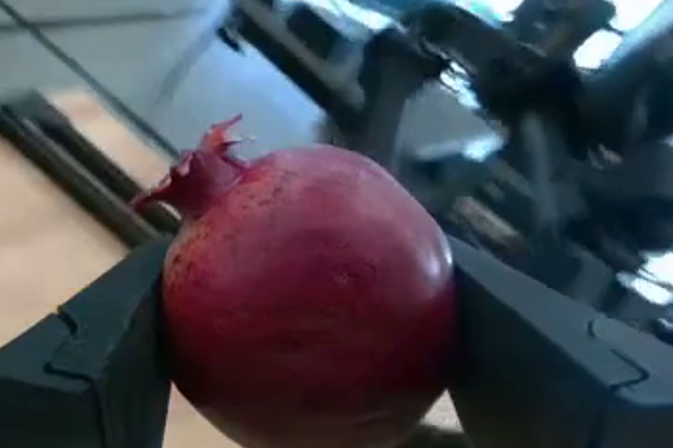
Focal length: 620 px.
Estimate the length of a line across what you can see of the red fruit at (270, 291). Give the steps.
Physical size ≈ 4.2 cm
Edge pixels: (165, 312), (448, 256)
Size in the image = √((448 − 165)² + (312 − 256)²) = 288 px
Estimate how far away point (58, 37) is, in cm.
284.6
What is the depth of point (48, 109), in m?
0.70
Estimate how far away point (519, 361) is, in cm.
7.7
